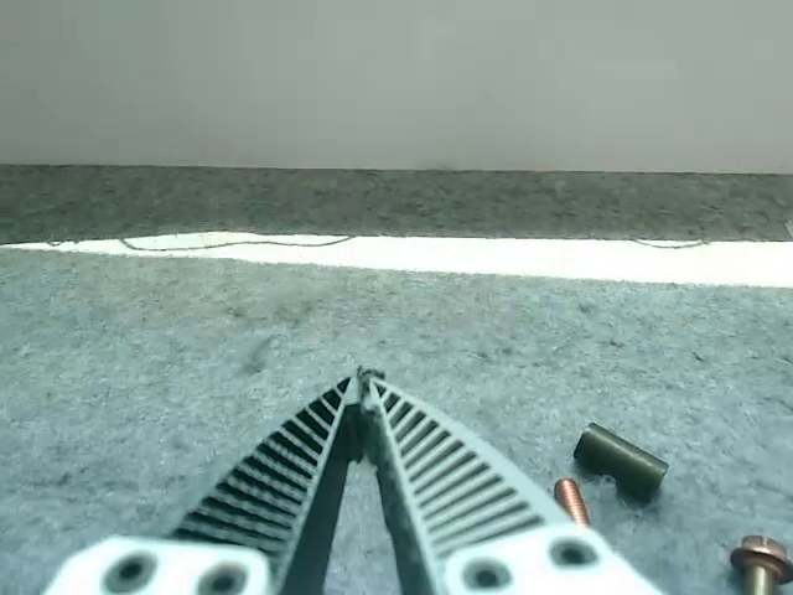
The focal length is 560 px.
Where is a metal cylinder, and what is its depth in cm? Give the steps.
Location: (637, 471)
Edges: (612, 475), (630, 443)
Span in pixels = sqrt((630 - 612)**2 + (475 - 443)**2) = 37 px
Real span ~ 1.5 cm
Distance from the camera = focal length * real span / span in pixels = 560 * 1.5 / 37 = 22.7 cm
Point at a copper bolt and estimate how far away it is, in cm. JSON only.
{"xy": [568, 496], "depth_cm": 22.6}
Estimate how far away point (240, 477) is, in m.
0.094
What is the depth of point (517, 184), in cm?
44.6
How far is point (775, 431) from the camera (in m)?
0.258
